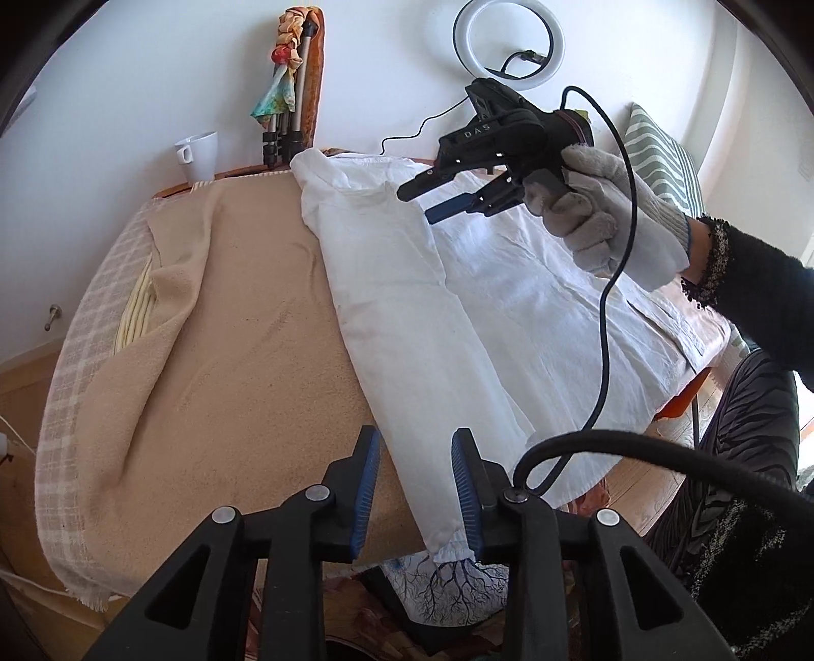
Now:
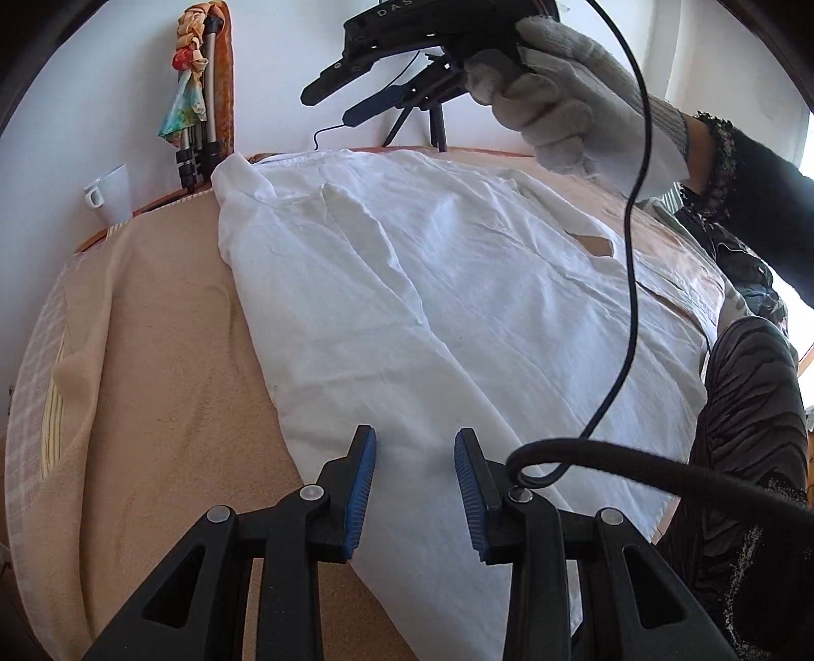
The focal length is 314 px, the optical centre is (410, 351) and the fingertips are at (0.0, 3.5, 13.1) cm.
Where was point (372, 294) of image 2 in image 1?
[414, 263]
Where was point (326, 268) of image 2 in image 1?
[384, 241]
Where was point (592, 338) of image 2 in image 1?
[572, 327]
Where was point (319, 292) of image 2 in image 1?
[379, 256]
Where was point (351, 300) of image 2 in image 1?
[401, 265]
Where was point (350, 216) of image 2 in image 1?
[405, 209]
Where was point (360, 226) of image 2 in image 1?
[411, 216]
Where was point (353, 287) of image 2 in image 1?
[401, 256]
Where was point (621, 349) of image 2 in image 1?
[594, 340]
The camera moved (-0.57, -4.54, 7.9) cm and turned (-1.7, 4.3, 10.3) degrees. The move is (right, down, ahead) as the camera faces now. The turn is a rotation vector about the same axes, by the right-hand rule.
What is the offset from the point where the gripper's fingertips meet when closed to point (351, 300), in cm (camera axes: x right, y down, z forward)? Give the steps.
Match in image 1: (401, 265)
Lens distortion: small
Corrected for the turn = (401, 265) rotated by (1.7, -4.3, -10.3) degrees = (361, 260)
Disparity in y = 260 - 300 = -40 px
Pixels from centre = 260 - 351 = -91 px
Depth = (focal length * move down - pixels from centre * move ahead) / disparity = (314 * (-4.54) - (-91) * 7.9) / (-40) = (-1425.56 - (-718.9)) / (-40) = -706.66 / (-40) = 17.7 cm
Right of the camera = (x - centre x) * depth / focal length = (351 - 410) * 17.7 / 314 = -3.3 cm
Down from the camera = (y - centre y) * depth / focal length = (300 - 351) * 17.7 / 314 = -2.9 cm
Offset = (right, down, depth) - fingertips = (-3.3, -2.9, 17.7) - (0.0, 3.5, 13.1) = (-3.3, -6.4, 4.6) cm
Would the fingertips close on that exact spot? no
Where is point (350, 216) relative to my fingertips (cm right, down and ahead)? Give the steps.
Match in image 1: (405, 209)
Lens distortion: too large to triangulate
Depth by eye: about 24.8 cm
Right of the camera: about -5.1 cm
Down from the camera: about -11.6 cm
Offset = (right, down, depth) - fingertips = (-5.1, -11.6, 24.8) - (0.0, 3.5, 13.1) = (-5.1, -15.1, 11.7) cm
Would the fingertips close on that exact spot? no
